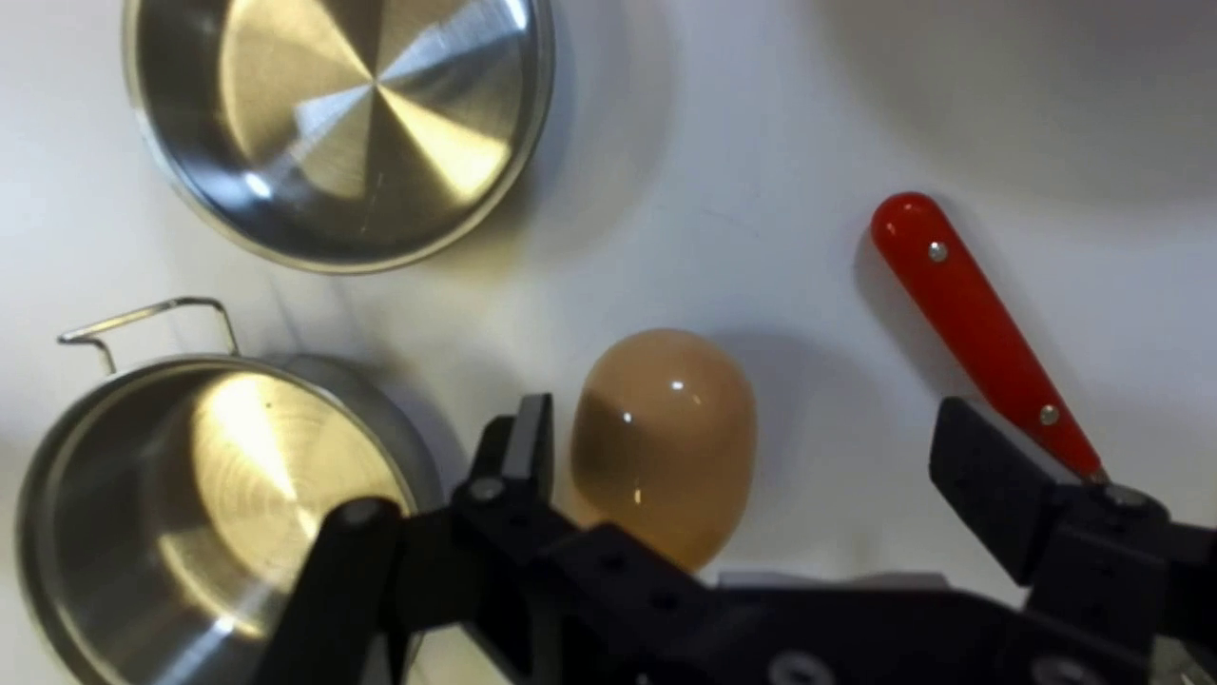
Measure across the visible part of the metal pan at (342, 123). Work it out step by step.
Real span ≈ 9.6 cm
Opposite edges: (144, 137), (539, 137)
Span in the image = 539 - 144 = 395 px
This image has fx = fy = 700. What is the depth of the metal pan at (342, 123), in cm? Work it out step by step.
Depth = focal length × real span / span in the image = 700 × 9.6 / 395 = 17.0 cm
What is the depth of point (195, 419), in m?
0.20
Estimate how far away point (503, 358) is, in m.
0.20
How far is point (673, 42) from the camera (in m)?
0.18
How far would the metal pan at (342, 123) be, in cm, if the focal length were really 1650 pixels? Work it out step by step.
Depth = focal length × real span / span in the image = 1650 × 9.6 / 395 = 40.1 cm
